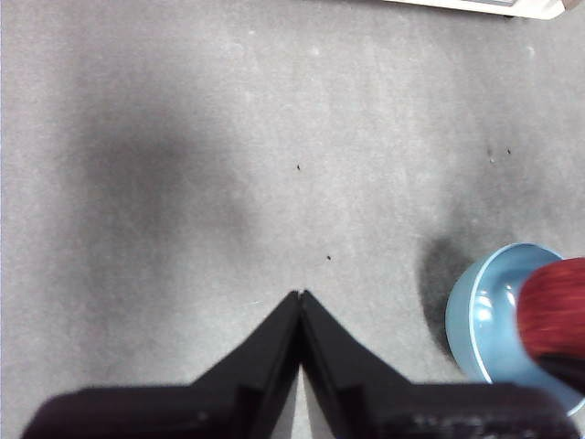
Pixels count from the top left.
The forward distance from the fingertips along the tool axis to the bowl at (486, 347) is 6 inches.
To center on the bowl, the arm must translate right.
In the gripper's frame, the bowl sits relative to its pointing line, up or down, at 6 inches down.
